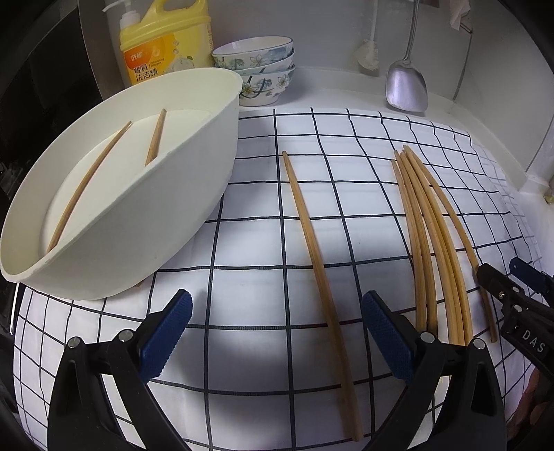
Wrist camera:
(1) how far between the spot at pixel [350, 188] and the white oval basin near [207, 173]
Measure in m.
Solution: approx. 0.120 m
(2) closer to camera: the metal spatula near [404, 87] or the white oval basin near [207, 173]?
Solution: the white oval basin
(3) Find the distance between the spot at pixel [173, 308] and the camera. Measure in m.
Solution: approx. 0.085 m
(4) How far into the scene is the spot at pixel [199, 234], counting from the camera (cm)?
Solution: approx. 14.9 cm
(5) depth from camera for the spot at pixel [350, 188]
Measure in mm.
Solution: approx. 175 mm
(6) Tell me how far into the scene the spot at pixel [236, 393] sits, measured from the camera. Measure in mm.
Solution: approx. 91 mm
